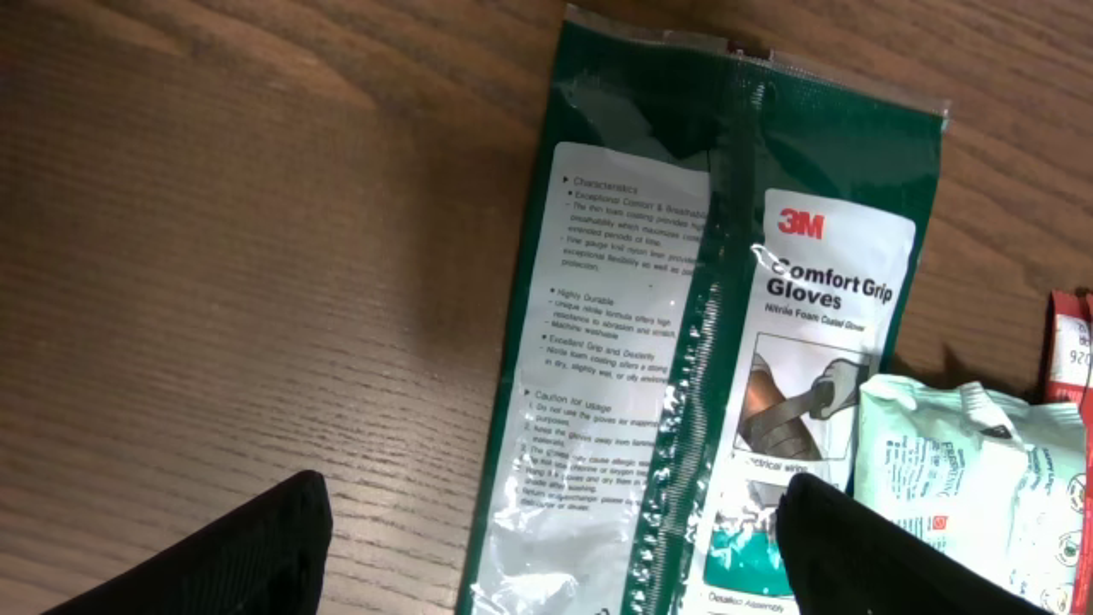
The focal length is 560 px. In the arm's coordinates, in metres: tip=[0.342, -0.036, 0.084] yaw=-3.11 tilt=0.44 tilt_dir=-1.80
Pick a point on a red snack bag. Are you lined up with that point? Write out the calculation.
Red snack bag: pixel (1068, 364)
Where the gripper would land: (515, 405)
Error right in the picture ≈ 0.202 m
Error up in the picture ≈ 0.011 m
Picture right, in the arm's axes = (cos(yaw), sin(yaw)) = (cos(-3.11), sin(-3.11)) = (-1.000, -0.032)
Picture up, in the arm's axes = (-sin(yaw), cos(yaw)) = (0.032, -1.000)
Move = error right × picture right + error up × picture up = 0.202 × (-1.000, -0.032) + 0.011 × (0.032, -1.000) = (-0.202, -0.017) m
New position = tip + move = (0.342, -0.036) + (-0.202, -0.017) = (0.140, -0.053) m
Distance to move = √((-0.202)² + (-0.017)²) = 0.203 m
Lined up (within 0.02 m)? 0.203 ≥ 0.02, so no
